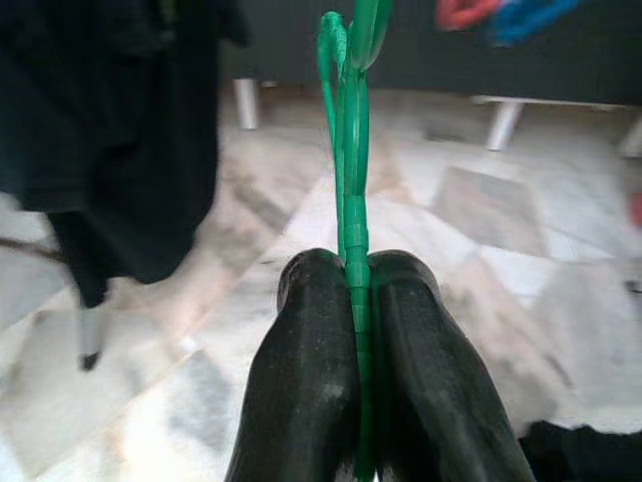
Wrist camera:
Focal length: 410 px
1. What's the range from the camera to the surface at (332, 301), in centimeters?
7.0 cm
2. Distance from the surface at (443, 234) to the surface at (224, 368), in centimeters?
60.5 cm
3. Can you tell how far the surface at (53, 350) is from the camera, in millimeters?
829 mm
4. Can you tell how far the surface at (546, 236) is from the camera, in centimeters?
101.0 cm
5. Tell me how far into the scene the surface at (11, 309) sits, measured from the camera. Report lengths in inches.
34.8 in
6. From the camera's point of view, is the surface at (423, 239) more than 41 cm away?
yes
